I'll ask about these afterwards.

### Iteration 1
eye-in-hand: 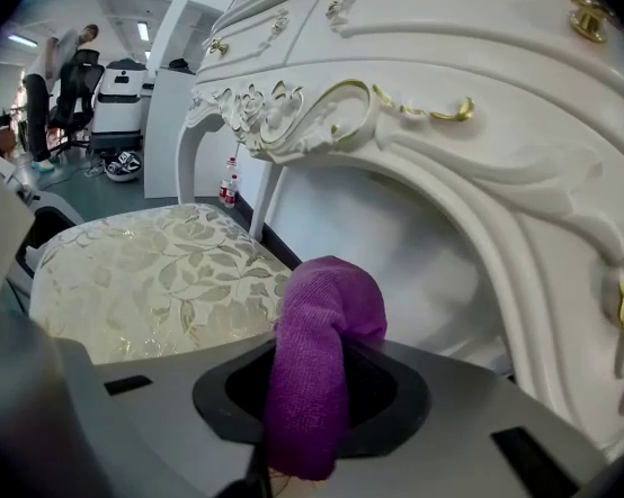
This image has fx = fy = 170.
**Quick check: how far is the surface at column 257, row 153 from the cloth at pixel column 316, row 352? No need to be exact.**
7 in.

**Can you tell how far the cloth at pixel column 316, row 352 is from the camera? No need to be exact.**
3 in.


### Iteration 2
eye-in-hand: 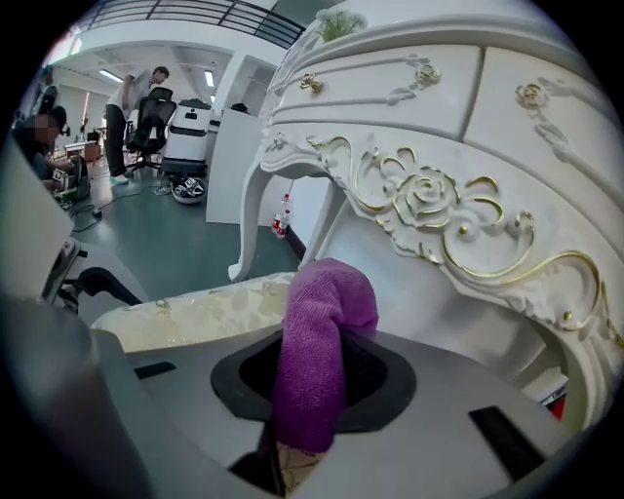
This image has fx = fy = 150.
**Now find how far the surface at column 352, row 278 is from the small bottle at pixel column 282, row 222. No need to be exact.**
41 in.

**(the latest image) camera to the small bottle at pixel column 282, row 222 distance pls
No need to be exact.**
43 in.

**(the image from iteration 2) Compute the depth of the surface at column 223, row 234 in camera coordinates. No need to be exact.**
34 in.


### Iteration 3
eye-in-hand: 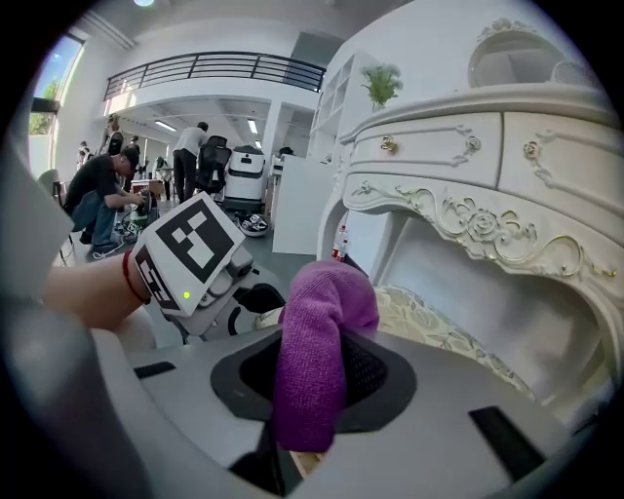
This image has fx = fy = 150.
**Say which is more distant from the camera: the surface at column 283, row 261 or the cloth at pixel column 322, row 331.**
The surface at column 283, row 261.

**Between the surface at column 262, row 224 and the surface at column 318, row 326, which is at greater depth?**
The surface at column 262, row 224.


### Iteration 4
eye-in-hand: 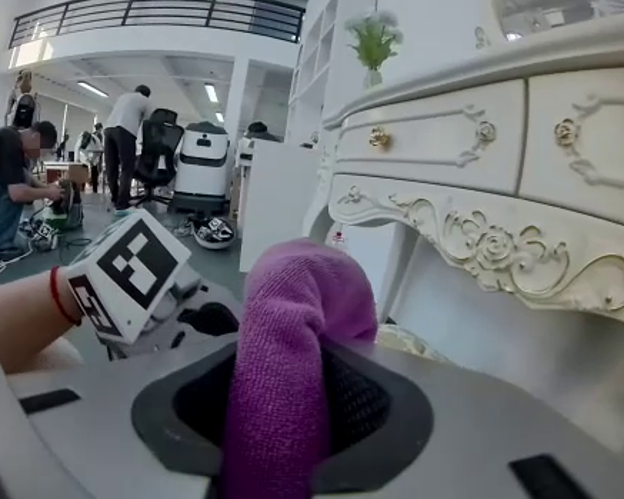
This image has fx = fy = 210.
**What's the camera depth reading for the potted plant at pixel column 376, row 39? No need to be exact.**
15 in.

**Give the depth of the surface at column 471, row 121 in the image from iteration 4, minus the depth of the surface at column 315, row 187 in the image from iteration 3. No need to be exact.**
-34 in.

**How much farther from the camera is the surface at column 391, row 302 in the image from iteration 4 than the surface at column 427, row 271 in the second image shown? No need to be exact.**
16 in.

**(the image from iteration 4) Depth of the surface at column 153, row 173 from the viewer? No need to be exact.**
71 in.

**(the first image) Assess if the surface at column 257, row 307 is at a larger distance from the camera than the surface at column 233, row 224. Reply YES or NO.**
NO.

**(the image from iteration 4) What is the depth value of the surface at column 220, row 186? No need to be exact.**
89 in.

